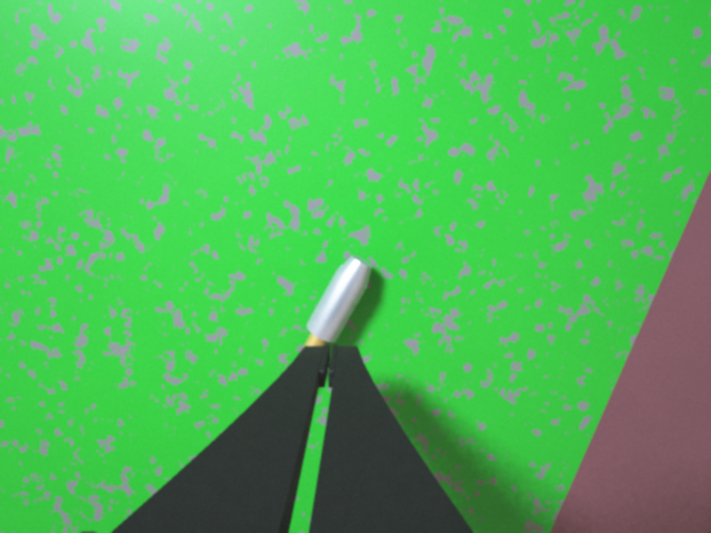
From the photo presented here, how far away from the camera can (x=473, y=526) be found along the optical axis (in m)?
0.190

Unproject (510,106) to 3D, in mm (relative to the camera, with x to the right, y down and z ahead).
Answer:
(51, -53, 153)

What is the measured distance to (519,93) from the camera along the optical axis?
5.99 inches

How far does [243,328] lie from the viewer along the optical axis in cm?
17.3

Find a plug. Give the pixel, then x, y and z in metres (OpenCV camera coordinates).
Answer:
(339, 301), at (-0.005, 0.012, 0.157)

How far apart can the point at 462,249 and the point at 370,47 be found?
0.245 ft

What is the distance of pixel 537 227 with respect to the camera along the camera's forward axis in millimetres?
162

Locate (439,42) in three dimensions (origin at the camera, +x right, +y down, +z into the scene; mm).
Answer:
(27, -72, 149)

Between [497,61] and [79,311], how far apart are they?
173mm

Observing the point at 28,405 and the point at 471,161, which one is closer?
the point at 471,161

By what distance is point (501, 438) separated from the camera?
181 mm

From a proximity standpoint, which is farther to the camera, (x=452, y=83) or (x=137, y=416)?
(x=137, y=416)

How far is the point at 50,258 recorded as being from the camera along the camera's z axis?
0.169 meters

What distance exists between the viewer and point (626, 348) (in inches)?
6.73

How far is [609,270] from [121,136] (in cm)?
17.7

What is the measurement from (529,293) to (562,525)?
0.332 ft

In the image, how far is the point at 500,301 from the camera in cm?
16.8
